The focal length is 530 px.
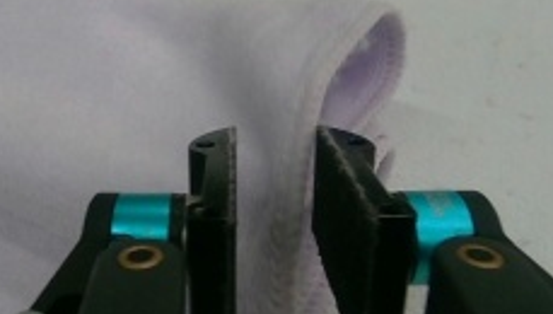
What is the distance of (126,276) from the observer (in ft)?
0.20

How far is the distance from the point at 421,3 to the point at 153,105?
0.12m

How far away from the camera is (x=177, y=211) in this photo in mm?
77

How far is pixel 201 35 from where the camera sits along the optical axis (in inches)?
6.26

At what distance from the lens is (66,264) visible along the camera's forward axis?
69 mm

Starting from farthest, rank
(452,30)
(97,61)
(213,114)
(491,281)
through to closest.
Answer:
1. (452,30)
2. (97,61)
3. (213,114)
4. (491,281)

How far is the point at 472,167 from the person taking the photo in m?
0.17

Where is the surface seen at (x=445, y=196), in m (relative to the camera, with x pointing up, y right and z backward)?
(-0.006, 0.025, -0.082)

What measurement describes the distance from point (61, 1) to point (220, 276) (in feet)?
0.47

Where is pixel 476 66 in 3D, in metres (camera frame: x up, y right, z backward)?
(0.032, 0.069, -0.192)

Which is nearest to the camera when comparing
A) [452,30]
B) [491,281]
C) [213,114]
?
[491,281]

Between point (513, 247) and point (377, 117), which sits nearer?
point (513, 247)

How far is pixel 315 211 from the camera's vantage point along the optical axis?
103 millimetres

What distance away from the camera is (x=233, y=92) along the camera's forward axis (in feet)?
0.45

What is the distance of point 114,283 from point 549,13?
0.20 m

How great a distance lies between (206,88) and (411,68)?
8.3 centimetres

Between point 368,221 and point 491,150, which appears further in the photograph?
point 491,150

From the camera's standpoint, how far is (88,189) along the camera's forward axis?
138 millimetres

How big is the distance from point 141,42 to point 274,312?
9.6 cm

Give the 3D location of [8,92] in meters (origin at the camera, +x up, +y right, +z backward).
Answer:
(0.020, -0.084, -0.156)

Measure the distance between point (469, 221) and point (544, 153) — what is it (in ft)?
0.35

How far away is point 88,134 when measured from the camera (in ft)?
0.47
